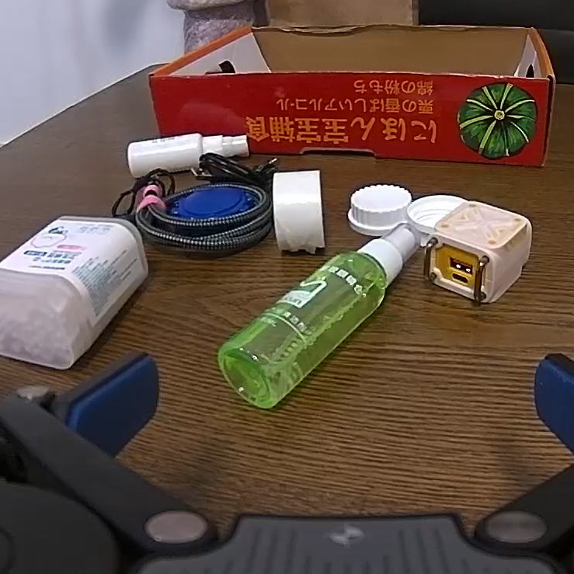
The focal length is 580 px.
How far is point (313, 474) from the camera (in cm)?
19.8
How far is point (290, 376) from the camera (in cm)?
22.5
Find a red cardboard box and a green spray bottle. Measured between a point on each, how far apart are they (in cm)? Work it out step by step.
Red cardboard box: at (444, 93), depth ~ 41.5 cm
Green spray bottle: at (262, 363), depth ~ 21.6 cm
Offset in the image plane ~ 18.1 cm
Depth offset = 41.5 - 21.6 = 19.9 cm
Total distance = sqrt(offset in the image plane**2 + depth offset**2) = sqrt(18.1**2 + 19.9**2) = 26.9 cm
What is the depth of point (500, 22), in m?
0.635
